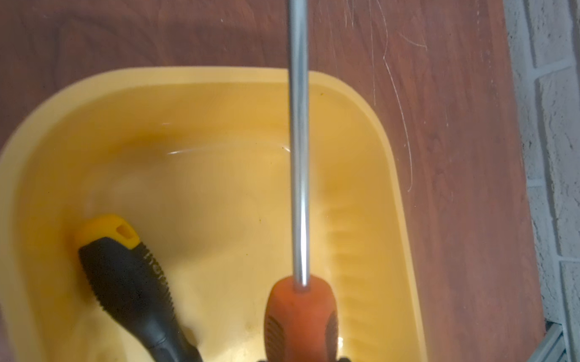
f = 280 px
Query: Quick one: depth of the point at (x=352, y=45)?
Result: 24.4 cm
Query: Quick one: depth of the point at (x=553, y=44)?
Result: 37.1 cm
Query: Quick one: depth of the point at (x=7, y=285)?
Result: 8.2 cm
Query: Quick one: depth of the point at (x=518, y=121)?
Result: 38.6 cm
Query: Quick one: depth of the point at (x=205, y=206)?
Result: 16.8 cm
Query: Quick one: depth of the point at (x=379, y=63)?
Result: 25.9 cm
